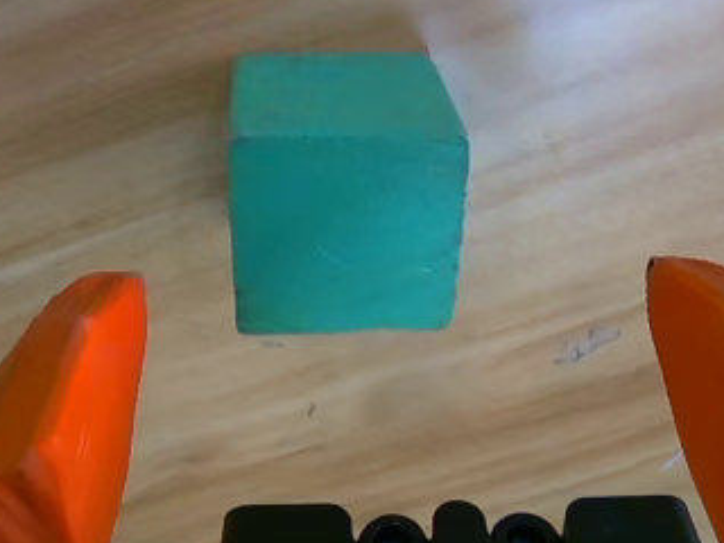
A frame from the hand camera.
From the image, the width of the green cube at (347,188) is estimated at 40 millimeters.
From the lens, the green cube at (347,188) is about 150 millimeters away.
